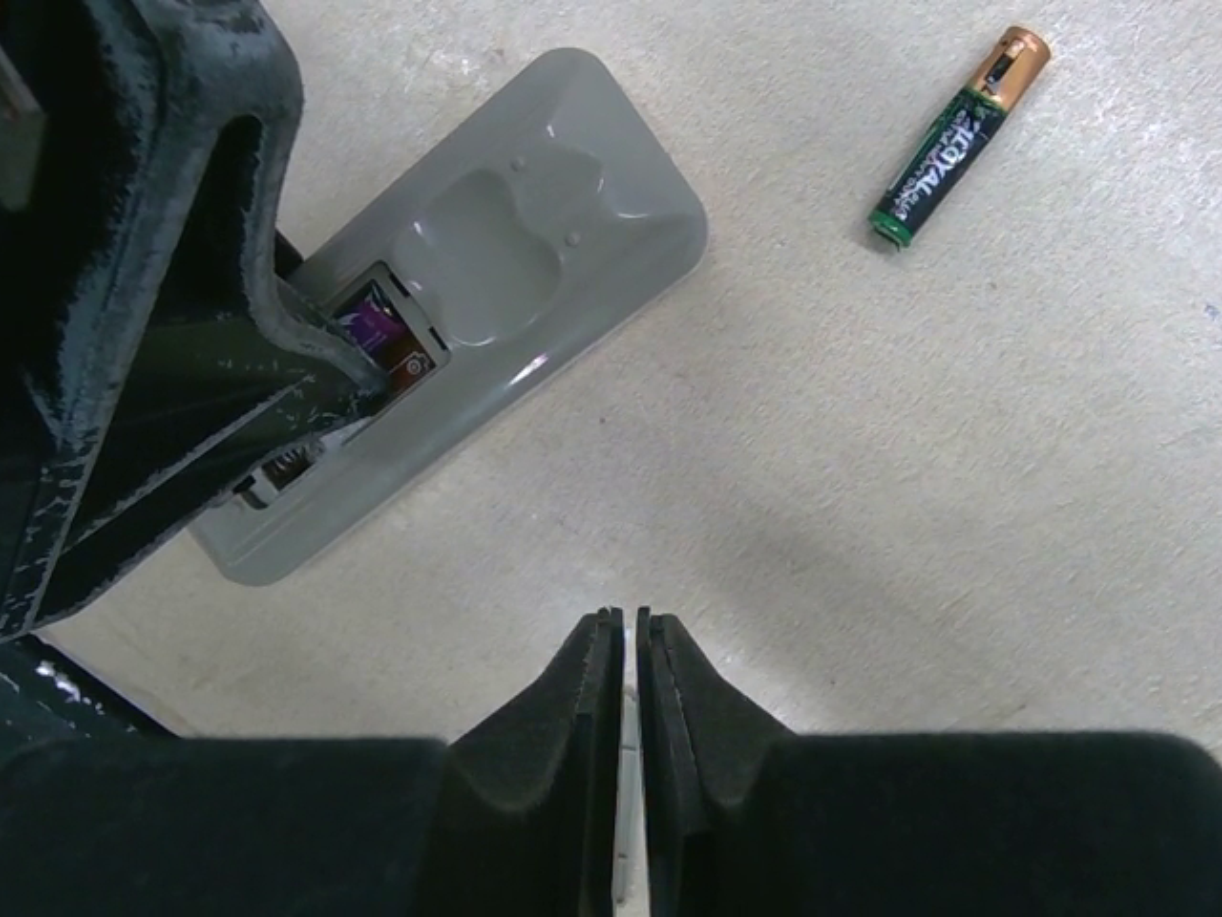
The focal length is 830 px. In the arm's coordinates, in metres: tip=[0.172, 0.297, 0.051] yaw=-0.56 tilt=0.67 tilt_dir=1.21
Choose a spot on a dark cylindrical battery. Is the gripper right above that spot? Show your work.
Dark cylindrical battery: pixel (982, 104)
Where the gripper would land: (659, 559)
Offset right in the image ≈ 0.061 m
Offset up in the image ≈ 0.093 m
Image right, in the arm's axes = (cos(yaw), sin(yaw)) = (cos(-0.56), sin(-0.56)) = (0.847, -0.531)
Image up, in the arm's axes = (-sin(yaw), cos(yaw)) = (0.531, 0.847)
Move = offset right · image right + offset up · image up = 0.061 · (0.847, -0.531) + 0.093 · (0.531, 0.847) = (0.101, 0.046) m
Target = tip + move = (0.172, 0.297) + (0.101, 0.046) = (0.273, 0.343) m
Length of the move = √(0.101² + 0.046²) = 0.111 m
Lined up (within 0.02 m)? 0.111 ≥ 0.02, so no
